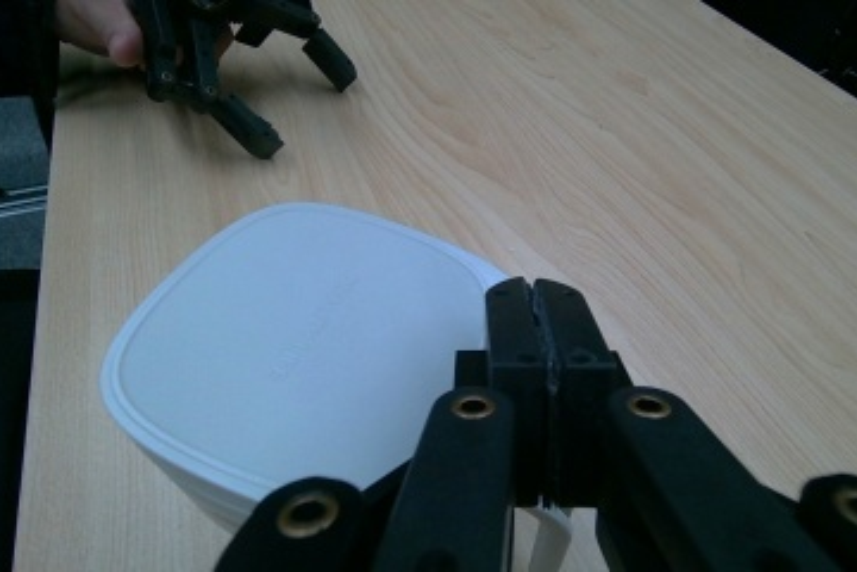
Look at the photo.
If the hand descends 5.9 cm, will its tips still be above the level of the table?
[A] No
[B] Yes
B

